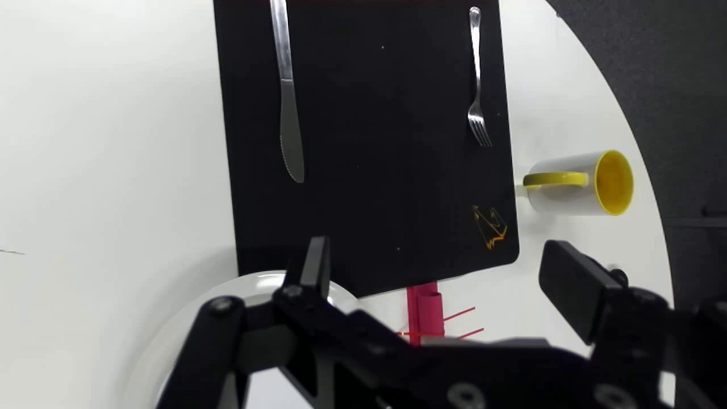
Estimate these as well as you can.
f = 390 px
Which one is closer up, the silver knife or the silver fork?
silver knife
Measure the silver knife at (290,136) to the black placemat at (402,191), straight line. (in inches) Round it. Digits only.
6
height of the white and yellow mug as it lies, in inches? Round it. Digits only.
4
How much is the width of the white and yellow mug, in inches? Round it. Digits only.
3
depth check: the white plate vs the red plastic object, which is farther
red plastic object
